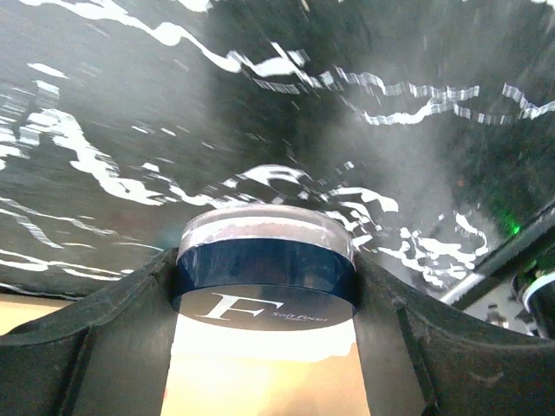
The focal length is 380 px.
1. By what amount is the surface at (293, 71) deeper than the surface at (323, 298)?
2.5 centimetres
2. depth from camera for the surface at (329, 126)
15.8 centimetres
3. How far does the surface at (473, 96) sit from the surface at (249, 66)?
8.7 centimetres
4. the surface at (443, 354) or the surface at (97, 255) nearer to camera
The surface at (443, 354)
5. From this vantage point, how far off is the surface at (473, 96)?
14.5 centimetres
6. What is the true 3D distance from the surface at (97, 255) to the surface at (329, 126)?
17.3 centimetres
7. the depth at the surface at (249, 66)?
13.9 centimetres
